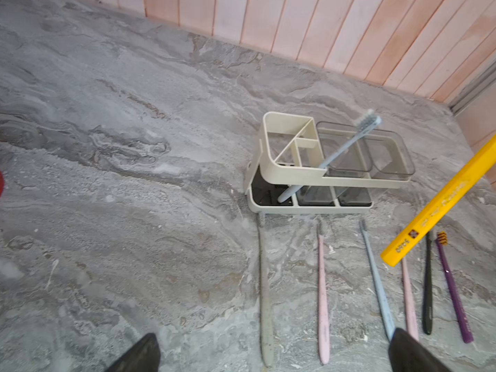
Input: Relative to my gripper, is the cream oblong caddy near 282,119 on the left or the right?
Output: It's right for the cream oblong caddy near 282,119.
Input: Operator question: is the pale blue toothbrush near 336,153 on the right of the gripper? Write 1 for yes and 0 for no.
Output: 1
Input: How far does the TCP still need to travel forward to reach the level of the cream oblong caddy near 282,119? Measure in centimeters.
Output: 24.7 cm in the pointing direction.
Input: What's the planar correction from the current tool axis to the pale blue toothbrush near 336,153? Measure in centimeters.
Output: You'd move 6.9 cm right and 2.1 cm up.
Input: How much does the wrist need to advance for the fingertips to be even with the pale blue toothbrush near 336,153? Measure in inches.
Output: Approx. 7.7 in.
